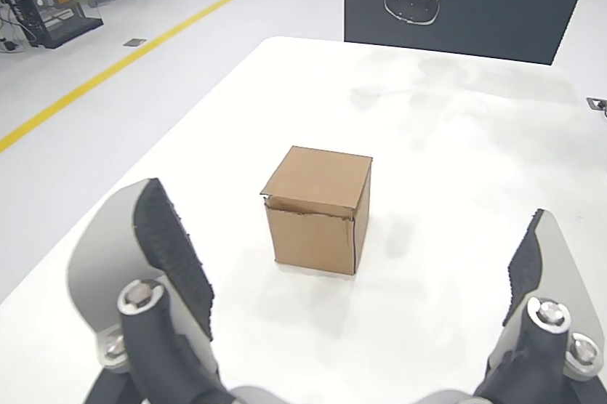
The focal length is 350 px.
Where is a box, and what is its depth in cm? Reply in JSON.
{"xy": [316, 197], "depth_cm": 28.0}
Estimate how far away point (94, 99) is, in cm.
181.1
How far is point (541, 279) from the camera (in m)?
0.093
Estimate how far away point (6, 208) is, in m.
1.261
